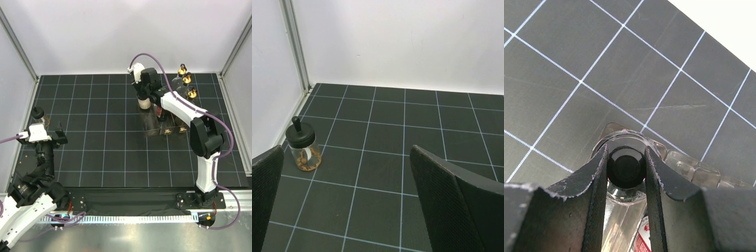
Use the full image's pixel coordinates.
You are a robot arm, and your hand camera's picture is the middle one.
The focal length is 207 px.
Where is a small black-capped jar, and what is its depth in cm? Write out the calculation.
Position in the image: (302, 149)
Edge pixels: (289, 147), (315, 139)
Size in pixels = sqrt((315 - 289)^2 + (147 - 139)^2) = 27 px
Real size: about 6.0 cm
Distance = focal length * real size / size in pixels = 207 * 6.0 / 27 = 46.0 cm
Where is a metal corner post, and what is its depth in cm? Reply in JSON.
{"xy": [296, 47], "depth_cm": 68.7}
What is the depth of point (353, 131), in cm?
59.2
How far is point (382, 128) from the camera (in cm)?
59.4
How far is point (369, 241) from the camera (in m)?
0.38
